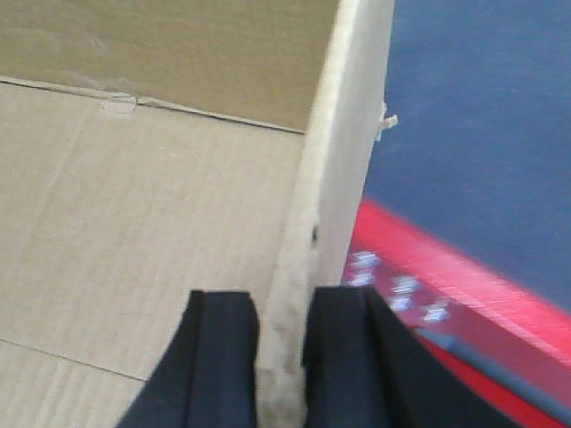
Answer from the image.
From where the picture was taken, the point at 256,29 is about 260 mm away.
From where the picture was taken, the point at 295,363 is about 91 mm away.
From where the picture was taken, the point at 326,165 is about 109 mm away.
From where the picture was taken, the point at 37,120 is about 340 mm away.
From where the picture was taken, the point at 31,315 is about 293 mm away.
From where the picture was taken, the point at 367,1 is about 127 mm away.
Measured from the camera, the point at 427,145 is 507 mm away.
